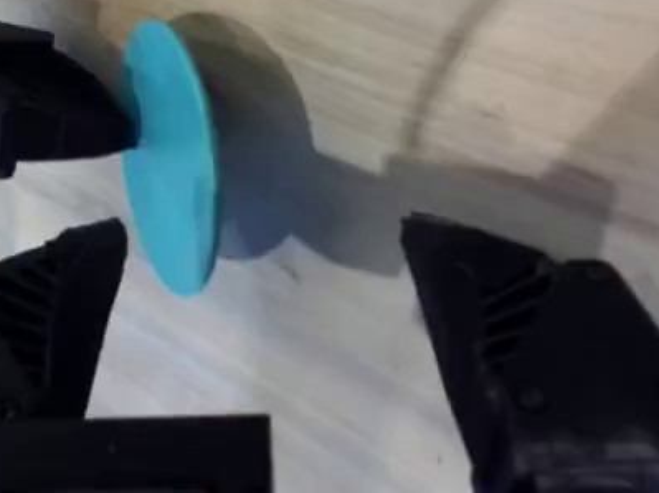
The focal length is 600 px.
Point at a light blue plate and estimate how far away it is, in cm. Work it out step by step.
Location: (170, 165)
Edge pixels: (163, 24), (176, 293)
Apparent span = √((176 - 163)² + (293 - 24)²) = 269 px
Physical span ≈ 11.1 cm
Depth = focal length · physical span / apparent span = 600 · 11.1 / 269 = 24.8 cm
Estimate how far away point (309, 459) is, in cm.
30.3
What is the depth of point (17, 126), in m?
0.241
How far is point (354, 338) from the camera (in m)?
0.263
